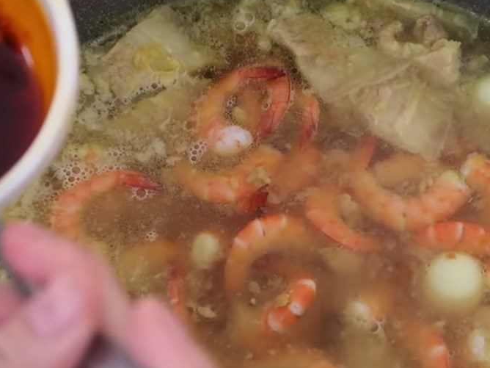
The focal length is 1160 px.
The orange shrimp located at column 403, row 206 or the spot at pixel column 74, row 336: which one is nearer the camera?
The spot at pixel column 74, row 336 is the nearer one.
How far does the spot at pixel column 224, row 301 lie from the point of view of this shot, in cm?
51.9 cm.
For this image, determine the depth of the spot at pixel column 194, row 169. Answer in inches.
Somewhere near 21.4 in.
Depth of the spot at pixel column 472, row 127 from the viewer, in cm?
About 54.6 cm from the camera.
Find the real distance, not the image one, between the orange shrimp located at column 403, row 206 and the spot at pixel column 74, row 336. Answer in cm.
About 26.1 cm apart.
